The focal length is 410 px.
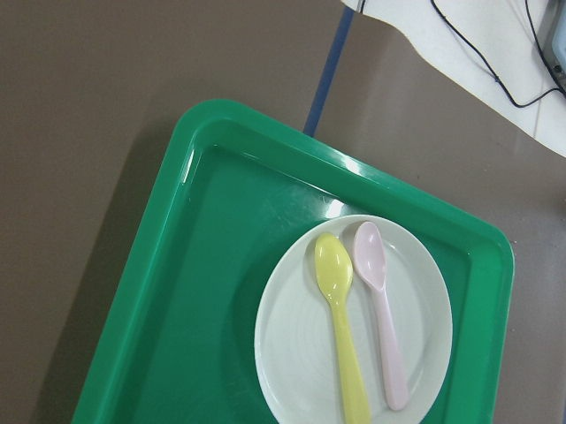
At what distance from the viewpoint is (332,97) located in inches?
13.75

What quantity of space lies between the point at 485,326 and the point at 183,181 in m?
0.297

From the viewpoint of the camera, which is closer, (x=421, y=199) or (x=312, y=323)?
(x=312, y=323)

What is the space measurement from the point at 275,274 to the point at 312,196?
73 millimetres

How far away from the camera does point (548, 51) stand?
0.628m

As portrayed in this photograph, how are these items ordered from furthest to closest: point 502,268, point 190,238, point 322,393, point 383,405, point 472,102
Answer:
point 472,102
point 502,268
point 383,405
point 322,393
point 190,238

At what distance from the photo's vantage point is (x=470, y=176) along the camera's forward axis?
0.411 meters

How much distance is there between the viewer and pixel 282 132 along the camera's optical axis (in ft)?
0.950

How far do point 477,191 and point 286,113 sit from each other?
21.9 centimetres

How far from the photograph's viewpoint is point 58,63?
0.263m

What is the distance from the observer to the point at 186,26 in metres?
0.300

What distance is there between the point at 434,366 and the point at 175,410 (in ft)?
0.711

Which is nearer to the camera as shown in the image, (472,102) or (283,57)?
(283,57)

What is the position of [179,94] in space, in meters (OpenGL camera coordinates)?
(-0.074, 0.085, -0.294)

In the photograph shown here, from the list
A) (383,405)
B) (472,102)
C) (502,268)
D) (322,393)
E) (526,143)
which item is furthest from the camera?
(526,143)

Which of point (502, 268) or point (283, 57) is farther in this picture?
point (502, 268)

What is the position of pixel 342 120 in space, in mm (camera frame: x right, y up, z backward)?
(51, 80, -351)

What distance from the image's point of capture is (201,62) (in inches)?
11.91

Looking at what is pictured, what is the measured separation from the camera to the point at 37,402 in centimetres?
24.2

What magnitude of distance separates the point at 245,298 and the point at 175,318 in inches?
2.01

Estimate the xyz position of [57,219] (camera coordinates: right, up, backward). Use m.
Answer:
(-0.141, -0.004, -0.255)

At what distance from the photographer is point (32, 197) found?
0.251 metres

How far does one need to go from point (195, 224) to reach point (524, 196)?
36.0 centimetres
